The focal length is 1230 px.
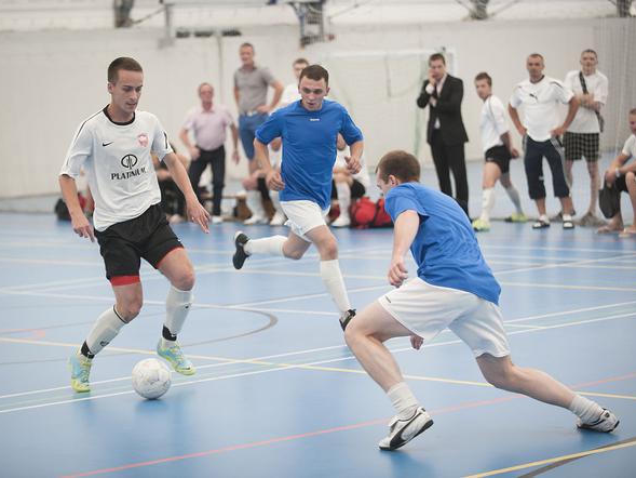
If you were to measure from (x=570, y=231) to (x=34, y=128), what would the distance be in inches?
633

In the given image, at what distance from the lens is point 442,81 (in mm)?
17688

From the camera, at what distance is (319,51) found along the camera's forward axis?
30.4 metres

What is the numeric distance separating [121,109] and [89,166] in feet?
1.41

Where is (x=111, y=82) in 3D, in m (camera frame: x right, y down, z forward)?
(-1.30, -0.98, 7.73)

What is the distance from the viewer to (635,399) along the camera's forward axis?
6.91m

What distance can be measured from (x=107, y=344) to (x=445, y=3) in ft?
84.4

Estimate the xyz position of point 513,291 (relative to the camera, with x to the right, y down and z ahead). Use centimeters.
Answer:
(185, 50, 1159)

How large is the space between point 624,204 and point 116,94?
1293cm

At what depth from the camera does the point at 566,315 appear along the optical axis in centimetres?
1008

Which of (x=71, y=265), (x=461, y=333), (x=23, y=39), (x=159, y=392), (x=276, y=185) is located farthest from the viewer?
(x=23, y=39)

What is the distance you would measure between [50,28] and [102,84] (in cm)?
179

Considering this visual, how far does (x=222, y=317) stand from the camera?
35.2 ft

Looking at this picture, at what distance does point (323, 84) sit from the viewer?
9992mm

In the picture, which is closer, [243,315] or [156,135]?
[156,135]

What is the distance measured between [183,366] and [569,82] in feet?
35.7

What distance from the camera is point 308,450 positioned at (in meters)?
6.11

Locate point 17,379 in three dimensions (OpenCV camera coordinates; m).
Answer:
(-2.03, 0.95, 8.30)

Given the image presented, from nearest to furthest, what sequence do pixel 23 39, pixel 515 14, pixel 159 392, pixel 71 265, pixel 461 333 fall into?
pixel 461 333 < pixel 159 392 < pixel 71 265 < pixel 23 39 < pixel 515 14

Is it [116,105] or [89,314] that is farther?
[89,314]

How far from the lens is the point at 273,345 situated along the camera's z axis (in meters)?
9.20

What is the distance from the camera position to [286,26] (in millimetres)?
31359

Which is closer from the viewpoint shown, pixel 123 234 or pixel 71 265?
pixel 123 234
